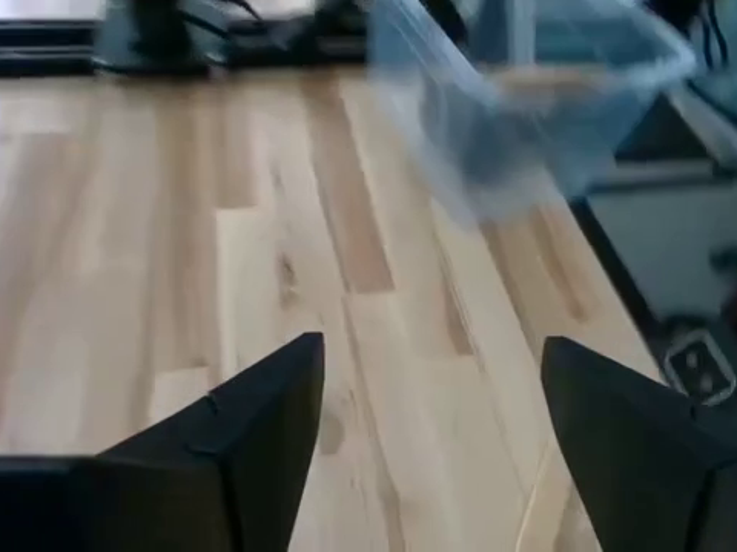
Seen from the camera, the spot at pixel [593, 310] lies at a depth of 0.396 m.
The distance between the lens and the spot at pixel [447, 362] is 0.359 m.
The spot at pixel [593, 450] lies at a distance from the spot at pixel [492, 226] of about 0.372 m.
From the viewpoint of this photo, the spot at pixel [320, 65] is 0.558 m away.
From the camera's viewpoint, the closer of the spot at pixel [593, 450] and the spot at pixel [528, 57] is the spot at pixel [593, 450].
